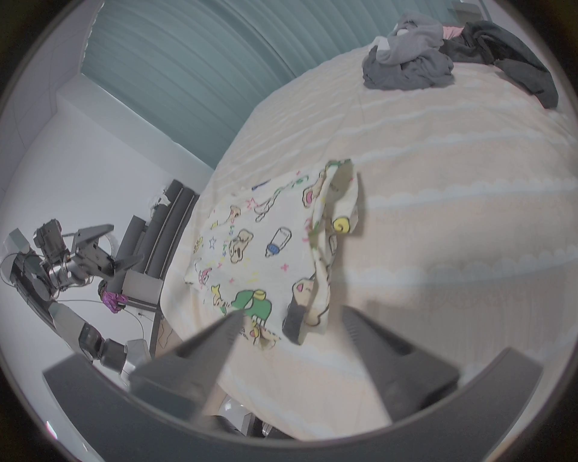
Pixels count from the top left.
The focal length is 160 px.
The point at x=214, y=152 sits 1.874 metres from the camera.
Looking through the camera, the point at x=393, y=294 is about 0.108 metres away.
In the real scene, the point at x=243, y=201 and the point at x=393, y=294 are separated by 0.237 metres, point to point.
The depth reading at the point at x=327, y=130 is 0.267 metres.
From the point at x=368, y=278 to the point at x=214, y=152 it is 2.342 metres.
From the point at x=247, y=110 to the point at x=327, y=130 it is 1.595 metres.
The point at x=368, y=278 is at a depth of 0.126 metres.
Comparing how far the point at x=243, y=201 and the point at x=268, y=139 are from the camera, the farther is the point at x=268, y=139.
